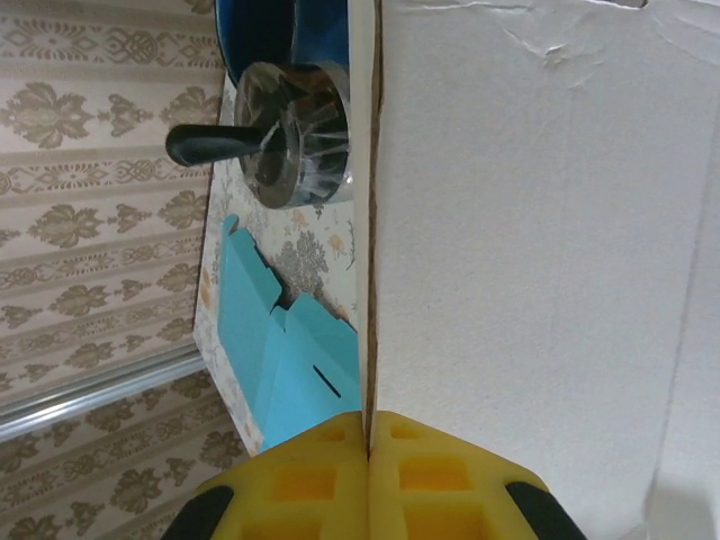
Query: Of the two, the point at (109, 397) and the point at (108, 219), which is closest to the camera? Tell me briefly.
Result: The point at (108, 219) sits closer.
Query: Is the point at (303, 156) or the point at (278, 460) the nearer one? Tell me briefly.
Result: The point at (278, 460) is the nearer one.
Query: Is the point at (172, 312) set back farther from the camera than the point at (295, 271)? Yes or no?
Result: Yes
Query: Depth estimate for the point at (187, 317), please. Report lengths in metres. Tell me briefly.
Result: It's 0.760 m away.
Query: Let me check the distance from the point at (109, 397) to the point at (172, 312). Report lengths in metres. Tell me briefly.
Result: Close to 0.186 m.
